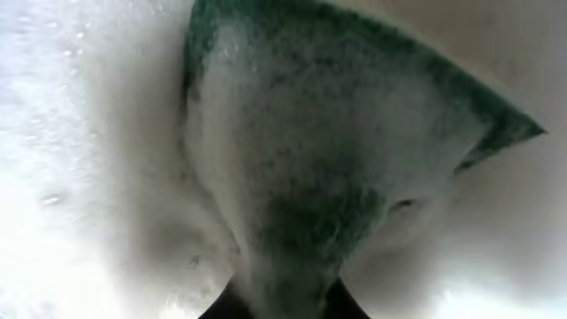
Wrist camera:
<question>What's the z-distance of the surface at (67,139) from the camera?</question>
<answer>From the viewpoint of this photo, the surface at (67,139) is 0.089 meters away.</answer>
<question>Please report the distance between the lens and the surface at (123,92).</question>
<answer>Relative to the camera, the surface at (123,92) sits at a depth of 0.087 meters.</answer>
<question>Check: the surface at (112,87) nearer than 0.18 meters to camera?</question>
<answer>Yes</answer>
<question>How far off is the surface at (112,87) from the surface at (85,143)?</question>
<answer>The Euclidean distance from the surface at (85,143) to the surface at (112,87) measures 0.021 meters.</answer>
